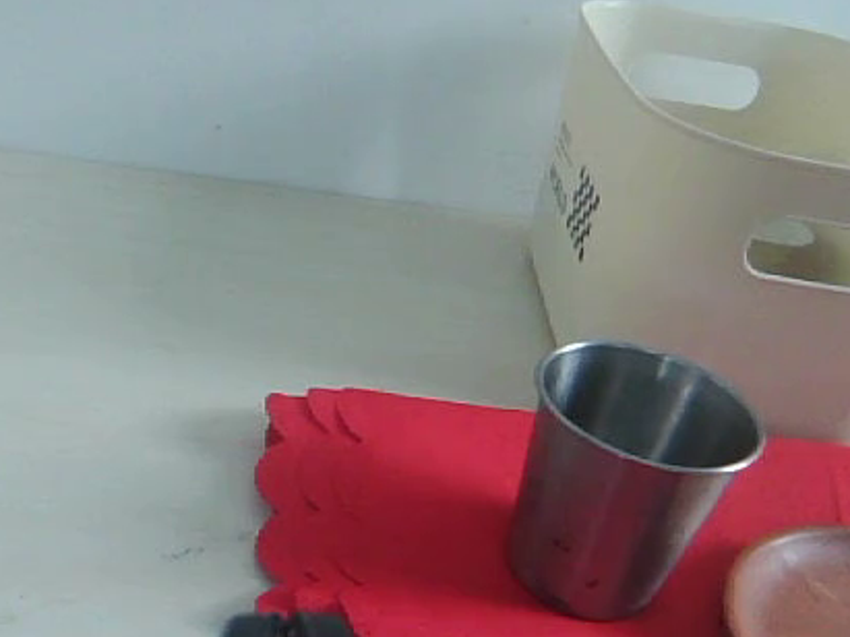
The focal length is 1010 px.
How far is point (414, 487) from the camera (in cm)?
39.9
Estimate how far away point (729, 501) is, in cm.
41.2
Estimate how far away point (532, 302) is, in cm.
56.5
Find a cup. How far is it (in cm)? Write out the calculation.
Location: (644, 437)
Edges: (521, 580), (686, 360)
Span in the image = √((686 - 521)² + (580 - 360)²) = 275 px
Actual span ≈ 9.5 cm
Depth = focal length × actual span / span in the image = 1010 × 9.5 / 275 = 34.9 cm
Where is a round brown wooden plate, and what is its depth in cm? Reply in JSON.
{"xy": [836, 613], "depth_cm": 36.1}
